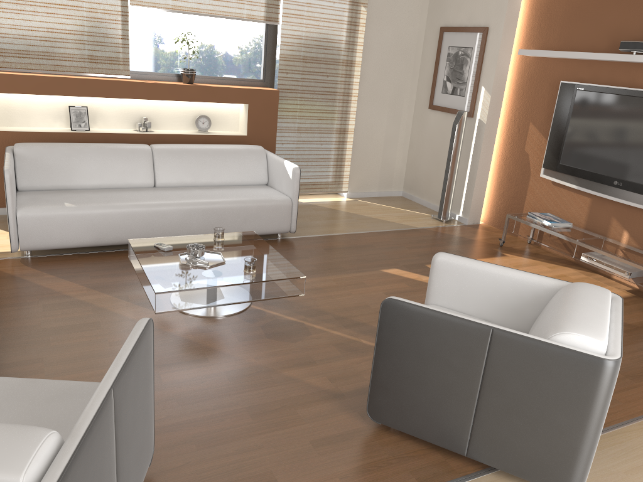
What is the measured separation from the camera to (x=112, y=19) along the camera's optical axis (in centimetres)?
489

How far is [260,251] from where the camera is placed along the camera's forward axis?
3733mm

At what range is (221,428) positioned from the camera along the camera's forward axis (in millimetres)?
2444

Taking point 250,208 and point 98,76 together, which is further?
point 98,76

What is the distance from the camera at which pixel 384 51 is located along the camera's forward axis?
6.23 m

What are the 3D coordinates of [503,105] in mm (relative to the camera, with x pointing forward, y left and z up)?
(5745, -1876, 1396)

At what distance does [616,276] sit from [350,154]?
10.0 feet

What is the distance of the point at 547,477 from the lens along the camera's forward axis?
2.18 m

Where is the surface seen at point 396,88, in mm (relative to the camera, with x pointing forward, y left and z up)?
(6455, -870, 1772)

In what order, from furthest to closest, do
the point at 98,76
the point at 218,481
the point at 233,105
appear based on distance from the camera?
the point at 233,105
the point at 98,76
the point at 218,481

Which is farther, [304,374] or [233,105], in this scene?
[233,105]

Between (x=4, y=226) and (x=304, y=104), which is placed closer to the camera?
(x=4, y=226)

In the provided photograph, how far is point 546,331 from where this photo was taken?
218 cm

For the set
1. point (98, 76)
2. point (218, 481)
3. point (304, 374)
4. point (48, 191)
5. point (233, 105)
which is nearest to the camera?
point (218, 481)

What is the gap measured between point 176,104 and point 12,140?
151cm

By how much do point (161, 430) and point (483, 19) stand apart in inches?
195

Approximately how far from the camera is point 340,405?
2.68m

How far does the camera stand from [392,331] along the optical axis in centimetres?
235

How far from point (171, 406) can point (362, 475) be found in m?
0.93

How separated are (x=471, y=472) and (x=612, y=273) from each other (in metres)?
2.68

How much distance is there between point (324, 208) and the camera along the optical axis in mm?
6068

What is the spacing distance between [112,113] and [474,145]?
363cm

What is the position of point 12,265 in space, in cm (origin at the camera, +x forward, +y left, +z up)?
(390, 217, -17)
